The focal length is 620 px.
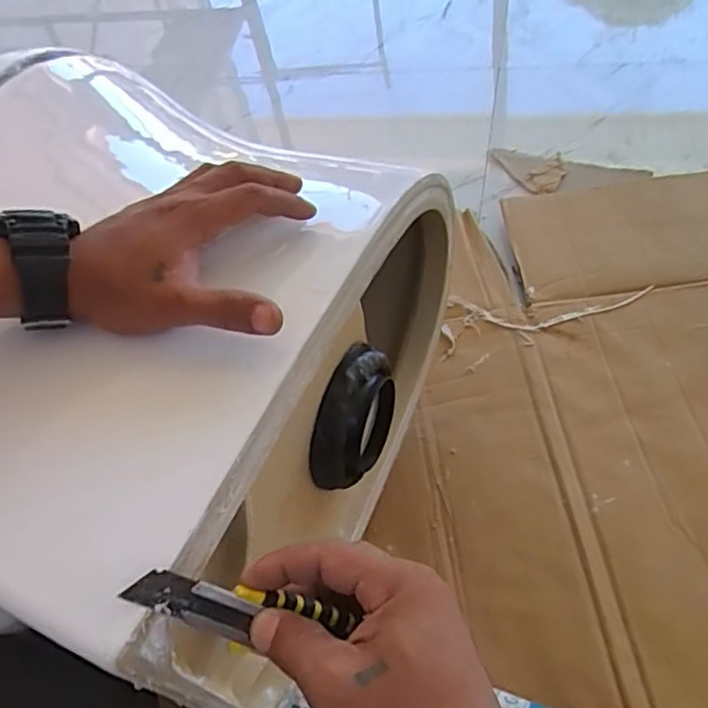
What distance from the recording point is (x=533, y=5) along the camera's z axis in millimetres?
1107

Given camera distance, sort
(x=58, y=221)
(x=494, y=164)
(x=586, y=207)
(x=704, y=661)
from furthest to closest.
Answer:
(x=494, y=164) > (x=586, y=207) > (x=704, y=661) > (x=58, y=221)

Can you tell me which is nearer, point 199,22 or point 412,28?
point 412,28

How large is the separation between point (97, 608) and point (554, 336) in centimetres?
54.7

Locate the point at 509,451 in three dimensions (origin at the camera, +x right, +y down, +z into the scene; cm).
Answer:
(15.5, 9.7, 61.5)

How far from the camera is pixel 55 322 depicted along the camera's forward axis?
13.59 inches

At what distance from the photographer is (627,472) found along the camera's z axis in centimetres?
58.6

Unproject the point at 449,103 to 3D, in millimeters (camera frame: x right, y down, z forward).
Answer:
(156, -411, 1012)

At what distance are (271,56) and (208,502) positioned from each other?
1091 mm

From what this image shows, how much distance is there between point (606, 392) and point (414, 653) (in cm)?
46.8

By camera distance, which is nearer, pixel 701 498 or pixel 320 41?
pixel 701 498

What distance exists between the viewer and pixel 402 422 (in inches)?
23.78

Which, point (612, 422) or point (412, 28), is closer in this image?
point (612, 422)

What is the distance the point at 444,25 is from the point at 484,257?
0.59 meters

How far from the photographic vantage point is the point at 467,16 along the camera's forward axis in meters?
1.14

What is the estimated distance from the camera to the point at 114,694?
346 millimetres

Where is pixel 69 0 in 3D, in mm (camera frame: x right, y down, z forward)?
(-767, -955, 1669)

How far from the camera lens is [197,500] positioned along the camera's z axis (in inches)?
11.87

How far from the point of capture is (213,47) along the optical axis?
167.2cm

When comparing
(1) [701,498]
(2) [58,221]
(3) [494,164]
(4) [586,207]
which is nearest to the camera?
(2) [58,221]

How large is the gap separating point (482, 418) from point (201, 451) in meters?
0.39

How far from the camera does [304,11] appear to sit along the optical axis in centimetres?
125.4

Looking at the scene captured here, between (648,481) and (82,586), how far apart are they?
498 mm
